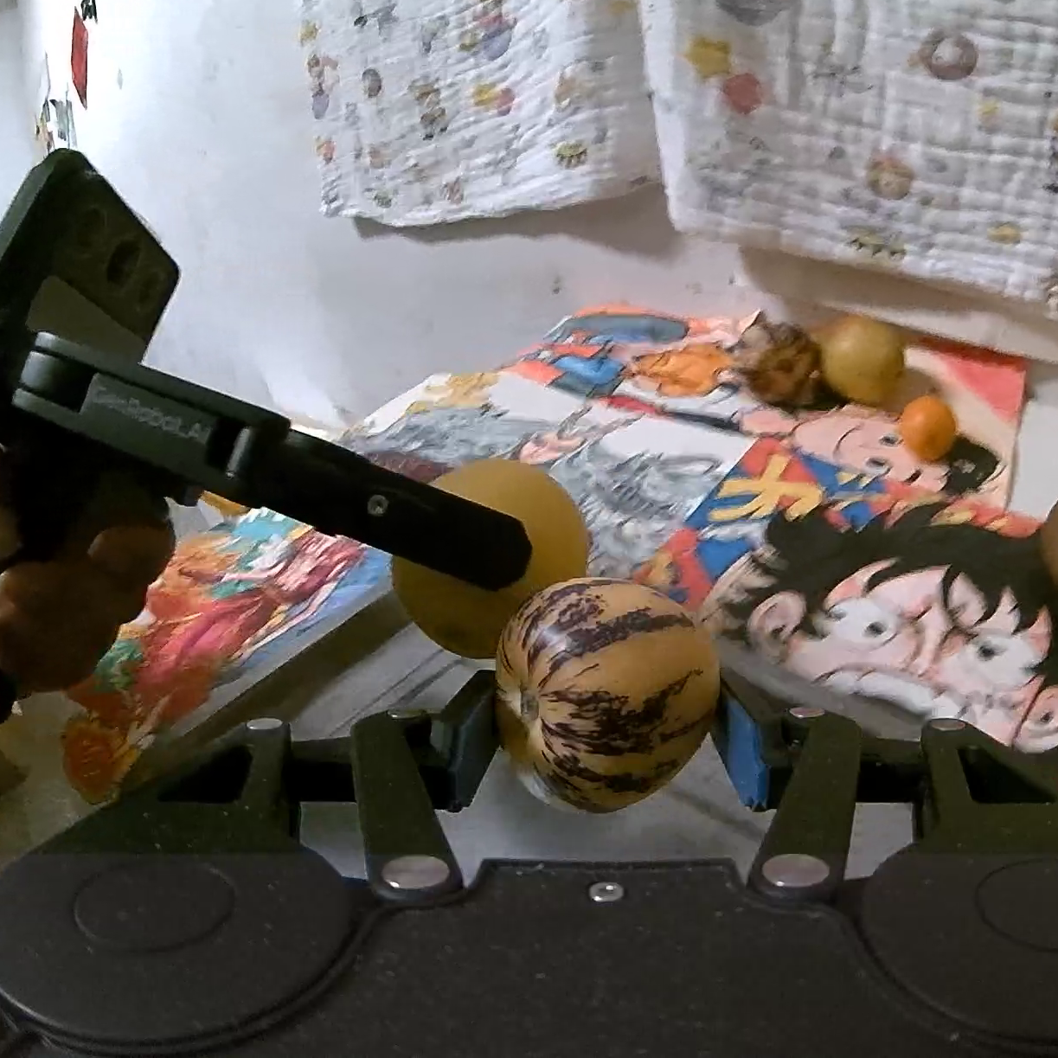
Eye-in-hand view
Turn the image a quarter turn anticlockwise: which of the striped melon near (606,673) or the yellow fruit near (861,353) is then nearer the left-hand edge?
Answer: the yellow fruit
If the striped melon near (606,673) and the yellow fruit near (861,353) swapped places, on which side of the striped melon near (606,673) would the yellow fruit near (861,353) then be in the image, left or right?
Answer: left
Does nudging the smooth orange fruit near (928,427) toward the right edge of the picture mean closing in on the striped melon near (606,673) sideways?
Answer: no
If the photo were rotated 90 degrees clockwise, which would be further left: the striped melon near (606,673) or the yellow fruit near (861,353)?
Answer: the striped melon
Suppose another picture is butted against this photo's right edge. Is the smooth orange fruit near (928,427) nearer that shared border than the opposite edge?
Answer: yes
